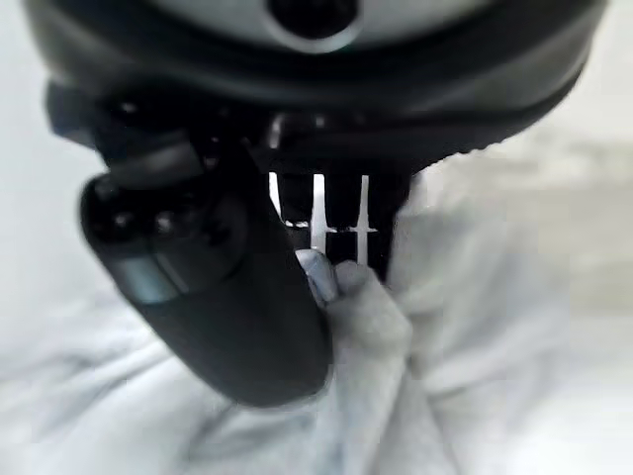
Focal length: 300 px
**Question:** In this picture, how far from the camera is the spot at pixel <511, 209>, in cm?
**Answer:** 21.3 cm

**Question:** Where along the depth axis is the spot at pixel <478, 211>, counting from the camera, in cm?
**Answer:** 19.3 cm

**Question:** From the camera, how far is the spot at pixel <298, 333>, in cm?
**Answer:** 8.3 cm

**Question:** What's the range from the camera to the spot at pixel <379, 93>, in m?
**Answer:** 0.060 m

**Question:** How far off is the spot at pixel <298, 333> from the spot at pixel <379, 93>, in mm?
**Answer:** 62 mm

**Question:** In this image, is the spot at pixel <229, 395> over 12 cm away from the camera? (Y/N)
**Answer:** N

